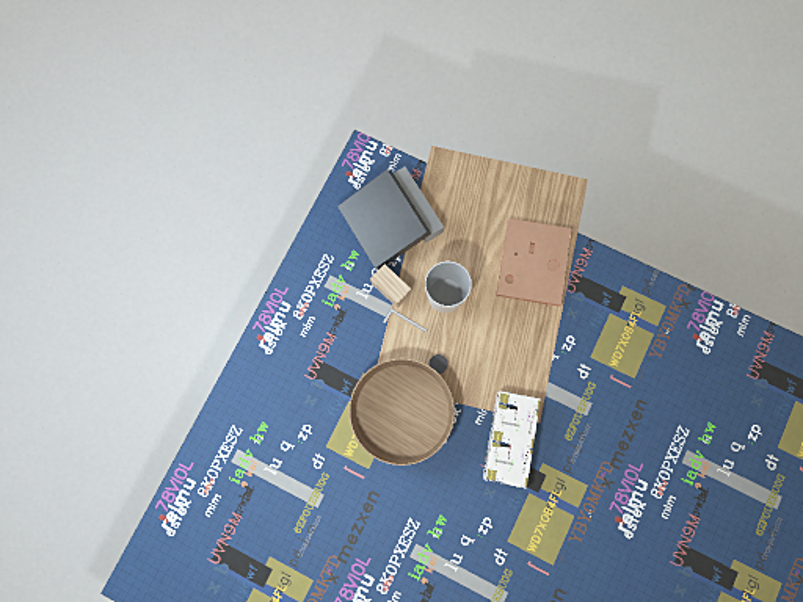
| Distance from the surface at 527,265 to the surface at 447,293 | 15 centimetres |
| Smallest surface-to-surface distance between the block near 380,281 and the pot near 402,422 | 10 centimetres |
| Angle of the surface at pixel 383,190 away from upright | 71 deg |
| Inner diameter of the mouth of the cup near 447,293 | 7 centimetres |
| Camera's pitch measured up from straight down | 11 deg |
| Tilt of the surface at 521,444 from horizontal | 0 deg |
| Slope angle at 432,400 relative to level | 0 deg |
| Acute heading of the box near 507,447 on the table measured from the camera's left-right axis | 79 deg |
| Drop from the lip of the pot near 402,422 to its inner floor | 7 centimetres |
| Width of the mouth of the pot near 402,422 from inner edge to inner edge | 17 centimetres |
